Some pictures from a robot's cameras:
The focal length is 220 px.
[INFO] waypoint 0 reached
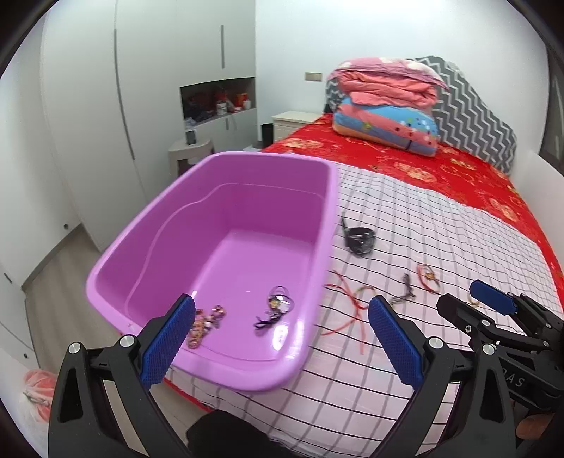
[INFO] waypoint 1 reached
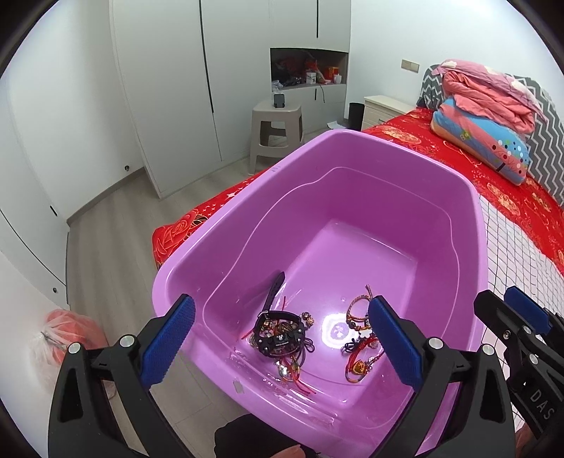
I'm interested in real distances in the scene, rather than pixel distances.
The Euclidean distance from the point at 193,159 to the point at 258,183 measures 1.315 m.
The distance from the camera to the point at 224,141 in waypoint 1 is 1.385 m.
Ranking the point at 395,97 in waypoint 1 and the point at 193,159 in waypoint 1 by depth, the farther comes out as the point at 395,97 in waypoint 1.
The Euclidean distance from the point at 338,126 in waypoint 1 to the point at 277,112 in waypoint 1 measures 1.188 m.
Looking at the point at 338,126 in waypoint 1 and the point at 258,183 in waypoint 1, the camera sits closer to the point at 258,183 in waypoint 1.
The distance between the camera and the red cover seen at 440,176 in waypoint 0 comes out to 0.829 m.
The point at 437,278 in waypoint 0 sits 0.386 m from the camera.
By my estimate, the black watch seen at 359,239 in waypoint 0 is 0.426 m from the camera.
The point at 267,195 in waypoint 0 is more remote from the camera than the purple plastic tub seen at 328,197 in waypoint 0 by 0.157 m.
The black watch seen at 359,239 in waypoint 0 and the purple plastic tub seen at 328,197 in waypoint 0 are 0.198 m apart.
